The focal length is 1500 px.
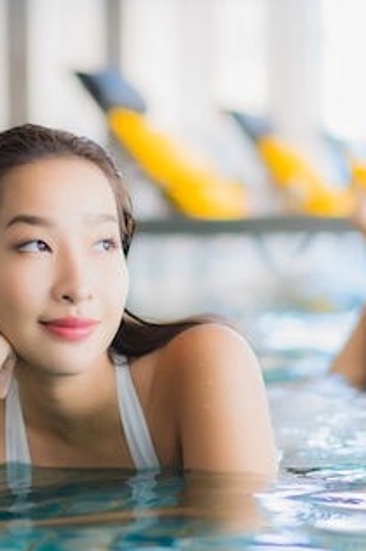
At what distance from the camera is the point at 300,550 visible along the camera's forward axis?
1571 mm

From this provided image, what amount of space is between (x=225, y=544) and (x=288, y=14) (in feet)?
48.5

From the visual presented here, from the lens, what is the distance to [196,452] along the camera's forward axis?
182 cm

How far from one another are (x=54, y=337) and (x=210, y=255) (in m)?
10.9

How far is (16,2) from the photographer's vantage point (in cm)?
1049

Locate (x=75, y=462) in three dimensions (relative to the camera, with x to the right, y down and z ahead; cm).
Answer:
(-14, 25, 201)

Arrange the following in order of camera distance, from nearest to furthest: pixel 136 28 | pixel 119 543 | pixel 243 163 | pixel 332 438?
pixel 119 543
pixel 332 438
pixel 136 28
pixel 243 163

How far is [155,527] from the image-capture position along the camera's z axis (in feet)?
5.50

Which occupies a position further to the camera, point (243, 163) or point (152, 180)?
point (243, 163)

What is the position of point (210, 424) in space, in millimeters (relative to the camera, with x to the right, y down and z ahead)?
(32, 178, 1795)

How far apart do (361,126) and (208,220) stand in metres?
12.4

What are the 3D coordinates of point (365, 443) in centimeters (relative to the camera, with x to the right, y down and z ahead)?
(29, 27, 241)

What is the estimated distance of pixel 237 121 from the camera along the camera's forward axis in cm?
888

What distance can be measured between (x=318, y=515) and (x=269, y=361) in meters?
2.03

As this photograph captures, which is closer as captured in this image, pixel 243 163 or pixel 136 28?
pixel 136 28

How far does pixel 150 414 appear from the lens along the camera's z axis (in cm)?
193

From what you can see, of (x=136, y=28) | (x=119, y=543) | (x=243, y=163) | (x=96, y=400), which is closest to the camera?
(x=119, y=543)

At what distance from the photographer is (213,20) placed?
14.6 meters

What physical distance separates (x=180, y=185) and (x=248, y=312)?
1.46 meters

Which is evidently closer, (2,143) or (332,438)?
(2,143)

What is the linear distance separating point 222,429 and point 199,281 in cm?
683

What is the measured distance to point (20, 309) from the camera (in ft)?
5.67

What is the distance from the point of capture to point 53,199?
5.77 ft
